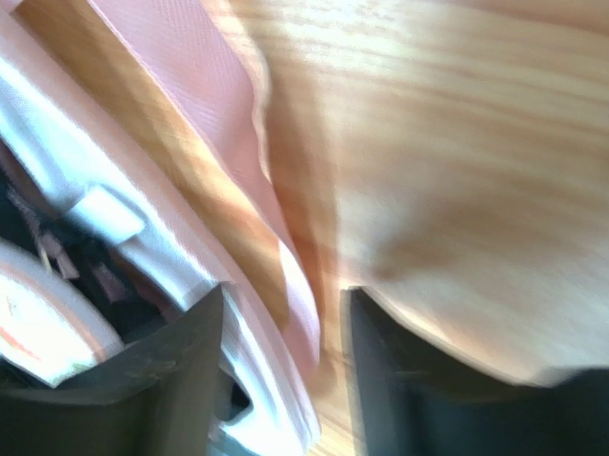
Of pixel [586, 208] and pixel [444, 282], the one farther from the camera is pixel [444, 282].
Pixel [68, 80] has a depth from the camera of 0.15 meters.
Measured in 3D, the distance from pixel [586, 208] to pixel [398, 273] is 0.06 meters.
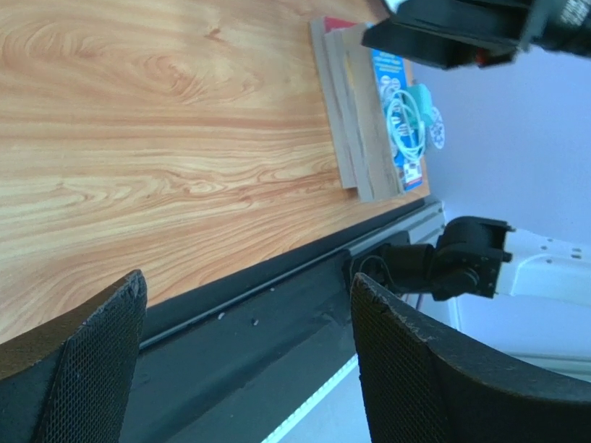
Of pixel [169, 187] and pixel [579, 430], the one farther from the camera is pixel [169, 187].
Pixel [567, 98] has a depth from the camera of 0.74 meters.
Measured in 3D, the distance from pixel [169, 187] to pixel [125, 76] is 0.08 meters.
